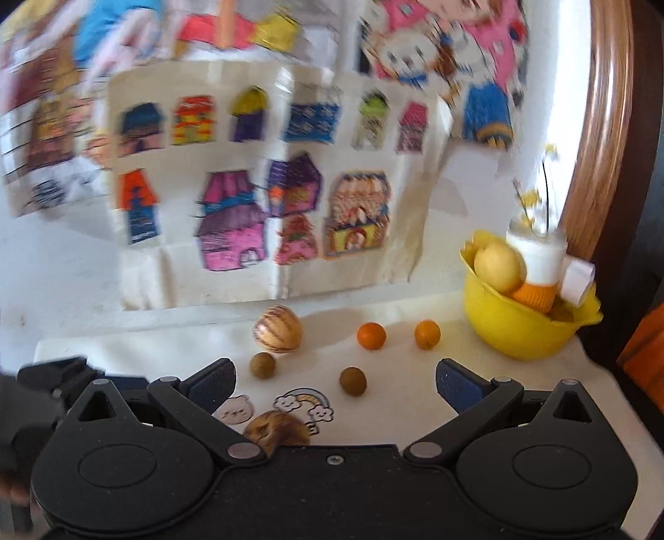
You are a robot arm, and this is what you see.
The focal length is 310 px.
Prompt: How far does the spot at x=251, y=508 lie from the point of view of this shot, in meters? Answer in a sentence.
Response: The camera is separated from the spot at x=251, y=508 by 0.041 meters.

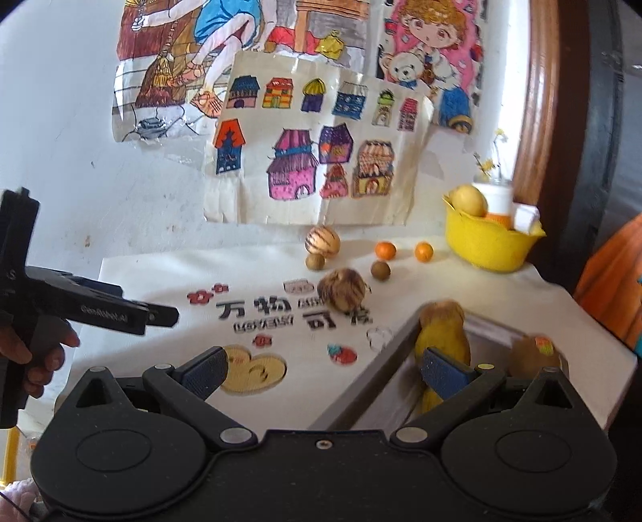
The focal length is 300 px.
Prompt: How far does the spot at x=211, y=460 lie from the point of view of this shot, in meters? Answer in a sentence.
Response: The camera is separated from the spot at x=211, y=460 by 0.048 meters.

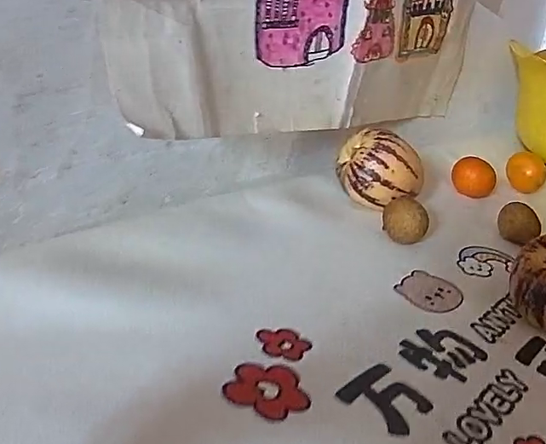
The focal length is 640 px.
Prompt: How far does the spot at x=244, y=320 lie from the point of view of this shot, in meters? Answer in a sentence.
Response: The camera is separated from the spot at x=244, y=320 by 0.258 meters.

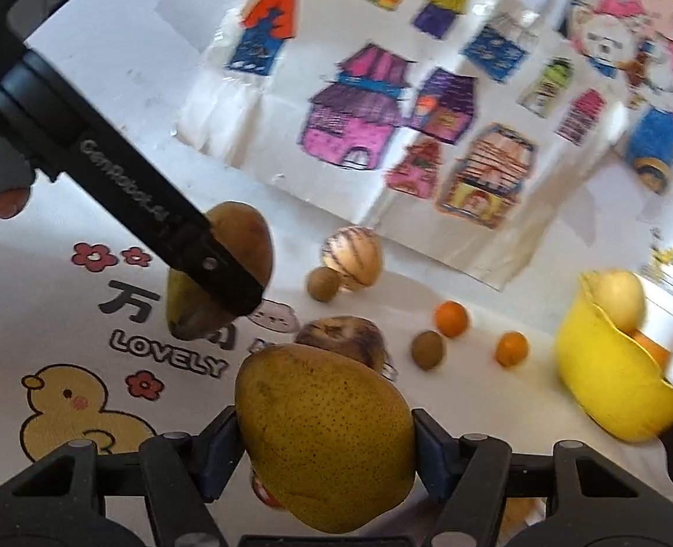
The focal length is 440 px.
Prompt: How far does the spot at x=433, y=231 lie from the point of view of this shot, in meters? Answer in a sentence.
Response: The camera is separated from the spot at x=433, y=231 by 0.415 meters.

